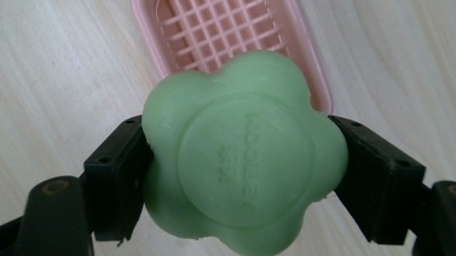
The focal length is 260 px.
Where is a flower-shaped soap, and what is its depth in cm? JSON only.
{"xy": [244, 152], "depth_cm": 6.8}
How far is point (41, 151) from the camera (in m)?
0.182
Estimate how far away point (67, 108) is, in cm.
17.9
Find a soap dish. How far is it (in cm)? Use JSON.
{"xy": [229, 21], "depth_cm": 16.0}
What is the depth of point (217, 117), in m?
0.067
